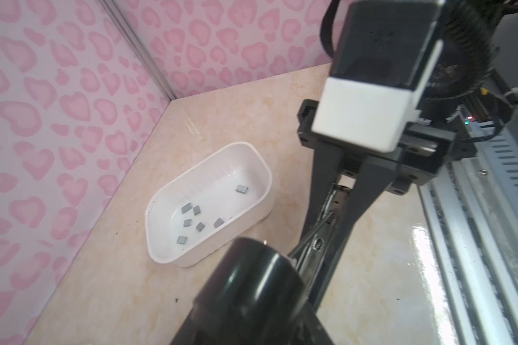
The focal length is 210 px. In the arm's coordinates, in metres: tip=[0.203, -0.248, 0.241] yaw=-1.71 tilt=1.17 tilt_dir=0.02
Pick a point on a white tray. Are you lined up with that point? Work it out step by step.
White tray: pixel (204, 186)
Where the gripper would land if it went straight down: (248, 302)
Gap right in the picture ≈ -0.184 m
Gap up in the picture ≈ 0.268 m
Picture right, in the arm's axes = (cos(yaw), sin(yaw)) = (cos(-1.71), sin(-1.71)) = (-0.139, -0.990)
Picture up, in the arm's axes = (-sin(yaw), cos(yaw)) = (0.990, -0.139)
Move = gap right × picture right + gap up × picture up = -0.184 × (-0.139, -0.990) + 0.268 × (0.990, -0.139) = (0.291, 0.145) m
Goal = tip + move = (0.203, -0.248) + (0.291, 0.145) = (0.494, -0.103) m
Length of the move = √(0.291² + 0.145²) = 0.325 m
Lined up (within 0.02 m)? 0.325 ≥ 0.02, so no
